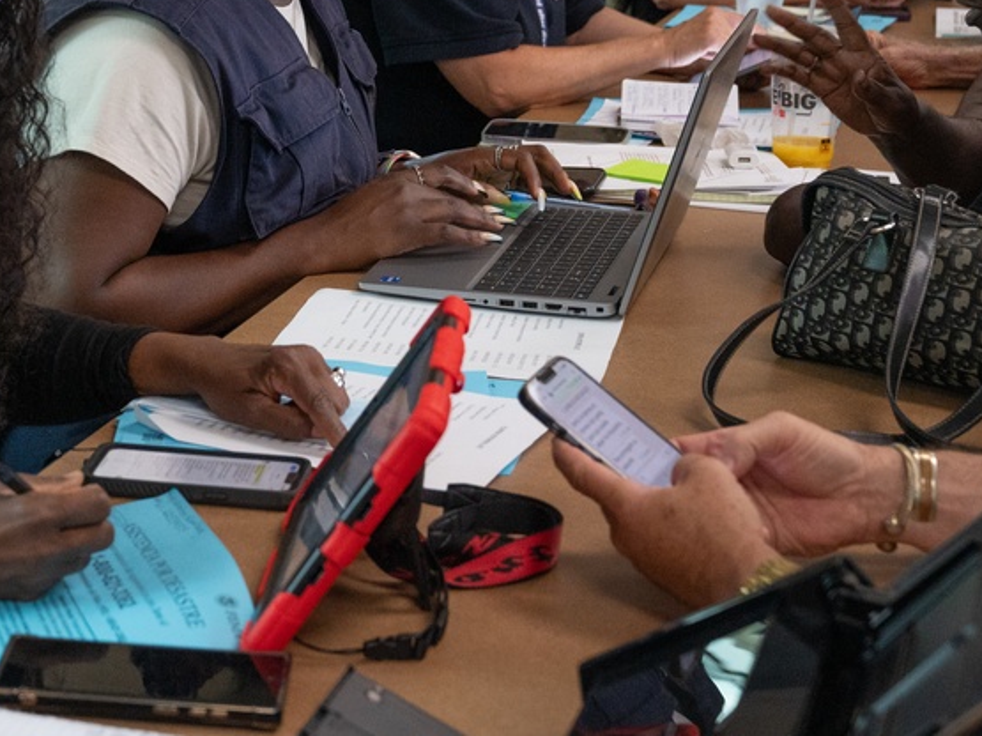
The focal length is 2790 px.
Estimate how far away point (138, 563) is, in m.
1.84
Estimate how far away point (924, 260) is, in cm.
211.0
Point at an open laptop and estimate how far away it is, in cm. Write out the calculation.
Location: (577, 230)
Opposite edges: (390, 294), (754, 22)
Span in the image = sqrt((754 - 390)^2 + (294 - 22)^2) = 454 px
Actual span ≈ 39.6 cm
Distance = focal length * actual span / span in the image = 2790 * 39.6 / 454 = 243.4 cm
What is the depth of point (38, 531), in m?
1.77
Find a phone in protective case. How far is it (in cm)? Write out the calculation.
Location: (197, 475)
Opposite edges: (82, 469), (303, 480)
Span in the image = sqrt((303 - 82)^2 + (480 - 469)^2) = 221 px
Actual span ≈ 15.6 cm
Distance = focal length * actual span / span in the image = 2790 * 15.6 / 221 = 196.9 cm
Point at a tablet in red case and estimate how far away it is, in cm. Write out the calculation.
Location: (360, 480)
Opposite edges: (253, 646), (466, 306)
Span in the image = sqrt((466 - 253)^2 + (646 - 306)^2) = 401 px
Actual span ≈ 24.7 cm
Distance = focal length * actual span / span in the image = 2790 * 24.7 / 401 = 171.9 cm
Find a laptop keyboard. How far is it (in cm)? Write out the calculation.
Location: (561, 253)
Opposite edges: (476, 287), (643, 220)
Span in the image = sqrt((643 - 476)^2 + (287 - 220)^2) = 180 px
Actual span ≈ 15.9 cm
Distance = focal length * actual span / span in the image = 2790 * 15.9 / 180 = 246.4 cm
